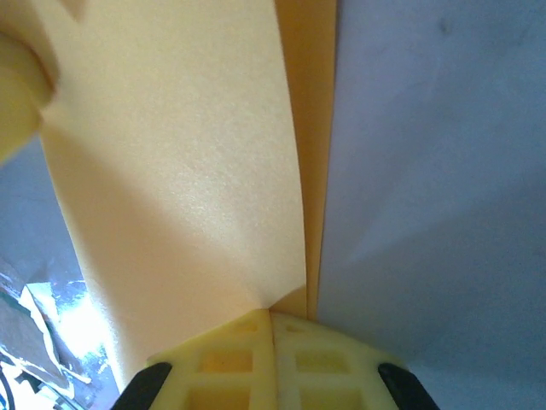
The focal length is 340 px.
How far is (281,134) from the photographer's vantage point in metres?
0.062

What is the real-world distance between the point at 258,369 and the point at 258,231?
0.029 meters

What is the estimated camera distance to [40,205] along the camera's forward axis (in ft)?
0.441

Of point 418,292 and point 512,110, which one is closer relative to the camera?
point 512,110

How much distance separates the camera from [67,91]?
0.089 metres

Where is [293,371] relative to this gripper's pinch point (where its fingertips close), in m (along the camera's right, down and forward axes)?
(0.003, -0.003, -0.033)

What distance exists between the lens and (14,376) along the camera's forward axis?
1.167ft

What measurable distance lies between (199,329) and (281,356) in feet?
0.182

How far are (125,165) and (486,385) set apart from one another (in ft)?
0.324

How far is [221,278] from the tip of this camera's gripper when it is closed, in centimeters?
2.0

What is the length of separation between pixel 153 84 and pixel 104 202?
51mm

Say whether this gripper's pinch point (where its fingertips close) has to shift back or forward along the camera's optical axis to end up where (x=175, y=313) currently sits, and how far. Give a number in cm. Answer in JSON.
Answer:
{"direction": "forward", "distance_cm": 2.3}

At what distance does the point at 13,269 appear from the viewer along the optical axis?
0.201 m

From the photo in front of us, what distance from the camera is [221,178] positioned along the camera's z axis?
75 millimetres

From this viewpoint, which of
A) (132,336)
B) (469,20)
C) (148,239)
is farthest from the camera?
(132,336)

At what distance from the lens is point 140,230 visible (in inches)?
4.07

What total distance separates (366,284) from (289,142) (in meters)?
0.033

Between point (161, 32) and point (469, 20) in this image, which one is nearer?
point (469, 20)

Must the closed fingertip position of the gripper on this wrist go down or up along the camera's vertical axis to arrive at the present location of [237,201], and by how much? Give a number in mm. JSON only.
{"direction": "up", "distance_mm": 35}

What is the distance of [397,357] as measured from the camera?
0.074 metres

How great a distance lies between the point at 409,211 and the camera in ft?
0.187

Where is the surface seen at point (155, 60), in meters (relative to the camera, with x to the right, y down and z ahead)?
(-0.024, -0.030, 0.069)

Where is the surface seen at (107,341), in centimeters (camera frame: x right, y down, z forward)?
(-8.4, 7.0, 17.2)

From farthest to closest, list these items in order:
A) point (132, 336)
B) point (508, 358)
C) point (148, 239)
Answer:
point (132, 336) > point (148, 239) > point (508, 358)

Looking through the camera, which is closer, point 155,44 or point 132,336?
point 155,44

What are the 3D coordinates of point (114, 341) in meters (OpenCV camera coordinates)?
(-0.078, 0.067, 0.165)

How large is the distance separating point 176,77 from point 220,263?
47 millimetres
